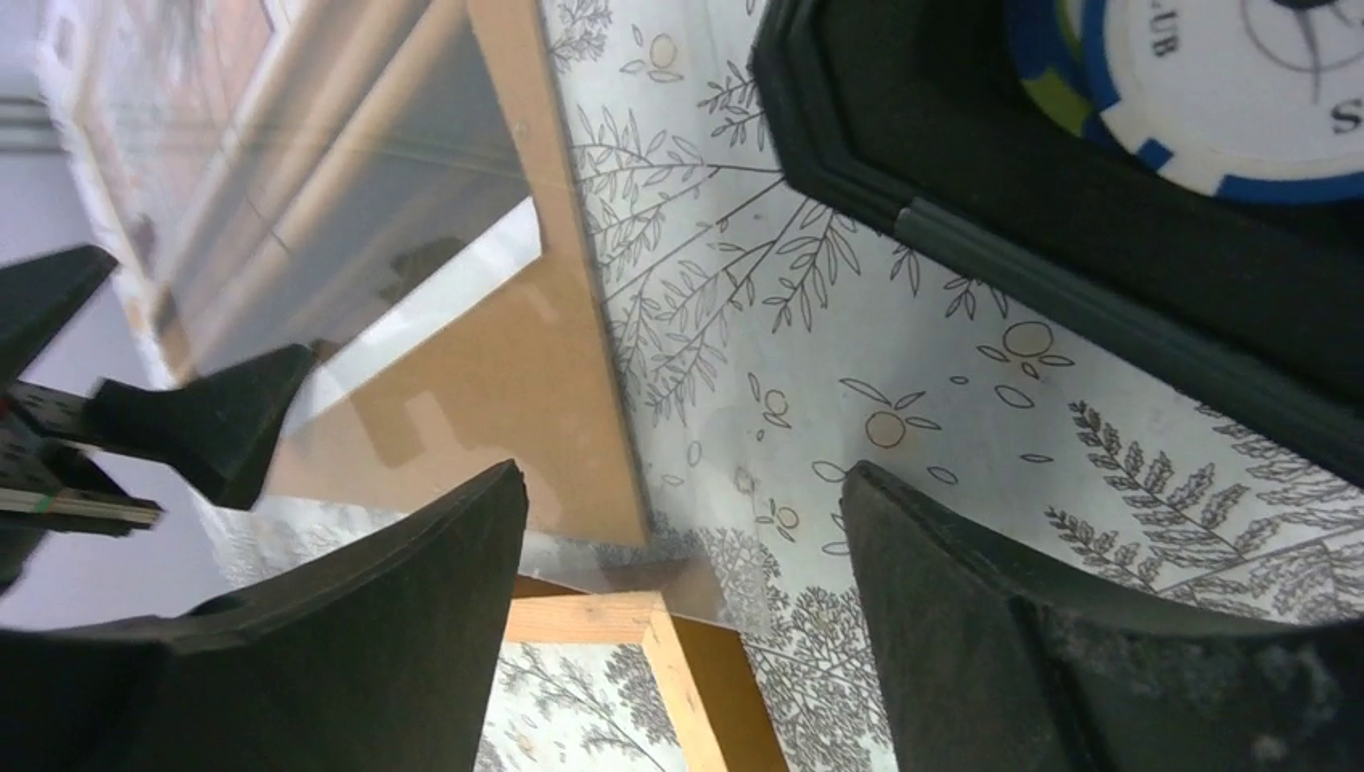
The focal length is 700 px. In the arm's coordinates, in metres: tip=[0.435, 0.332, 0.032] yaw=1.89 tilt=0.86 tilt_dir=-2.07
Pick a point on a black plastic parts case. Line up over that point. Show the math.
Black plastic parts case: at (1205, 285)
Spot straight below the gripper: (751, 446)
Offset right in the image ≈ 0.085 m
Offset up in the image ≈ 0.051 m
Image right, in the arm's axes = (cos(yaw), sin(yaw)) = (cos(1.89), sin(1.89)) = (-0.314, 0.949)
Image up, in the arm's axes = (-sin(yaw), cos(yaw)) = (-0.949, -0.314)
Move = offset right × image right + offset up × image up = 0.085 × (-0.314, 0.949) + 0.051 × (-0.949, -0.314) = (-0.075, 0.065) m
Target = tip + move = (0.435, 0.332) + (-0.075, 0.065) = (0.360, 0.397) m
Distance to move = √((-0.075)² + 0.065²) = 0.099 m
Lined up before moving (within 0.02 m)? 0.099 ≥ 0.02, so no
